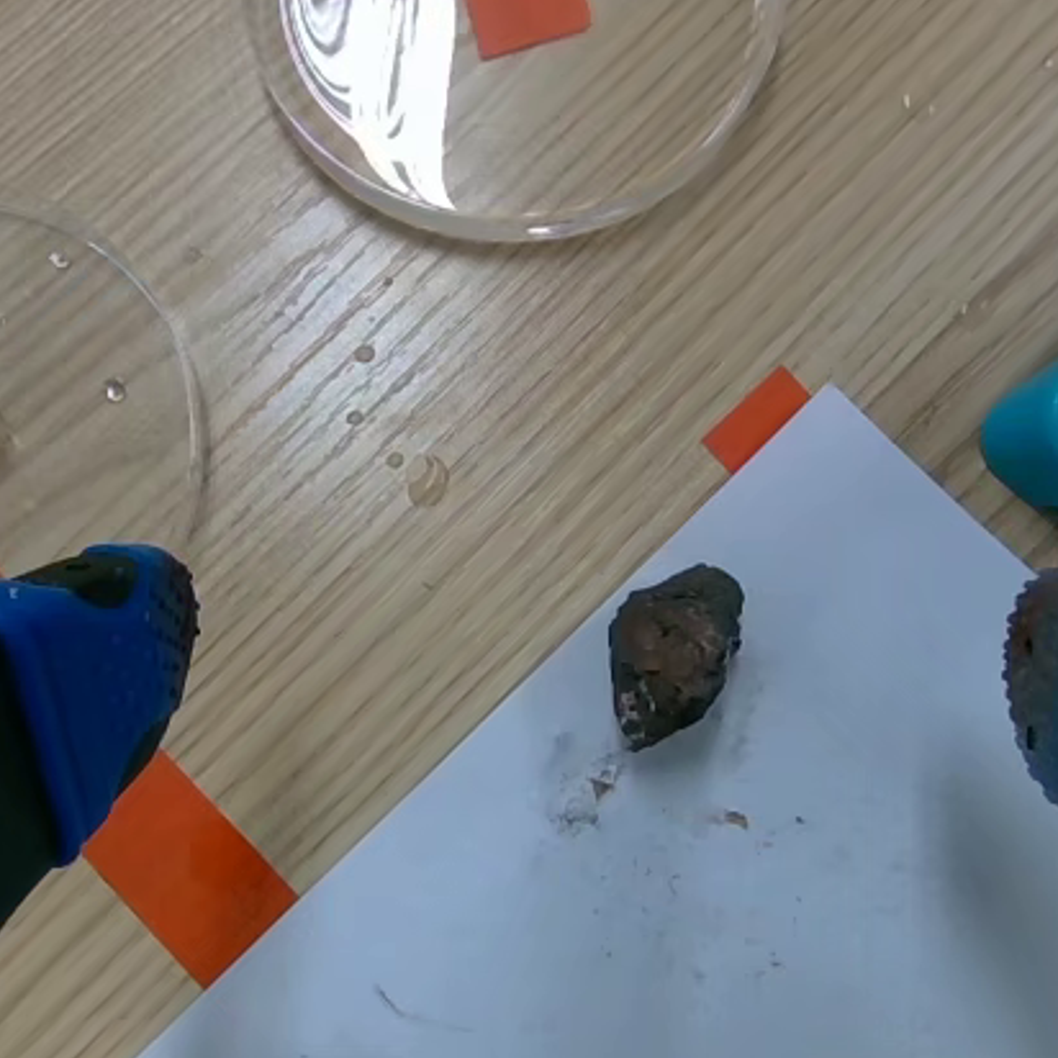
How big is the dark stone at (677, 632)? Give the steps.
True size ≈ 2.2 cm
Edges: (673, 578), (684, 726)
Size in pixels = √((684 - 673)² + (726 - 578)²) = 148 px
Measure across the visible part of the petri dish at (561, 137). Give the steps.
True size ≈ 8.4 cm
Edges: (270, 96), (753, 96)
Size in pixels = 753 - 270 = 483 px
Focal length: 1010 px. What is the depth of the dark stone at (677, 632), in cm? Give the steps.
Distance from the camera = focal length · true size / size in pixels = 1010 · 2.2 / 148 = 15.0 cm
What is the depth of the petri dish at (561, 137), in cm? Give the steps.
Distance from the camera = focal length · true size / size in pixels = 1010 · 8.4 / 483 = 17.6 cm
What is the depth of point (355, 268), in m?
0.17
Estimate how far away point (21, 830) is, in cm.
8.9
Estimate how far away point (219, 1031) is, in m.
0.15
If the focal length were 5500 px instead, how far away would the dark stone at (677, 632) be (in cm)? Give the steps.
Distance from the camera = focal length · true size / size in pixels = 5500 · 2.2 / 148 = 81.8 cm
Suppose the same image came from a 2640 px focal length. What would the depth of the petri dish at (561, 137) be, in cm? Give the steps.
Distance from the camera = focal length · true size / size in pixels = 2640 · 8.4 / 483 = 45.9 cm
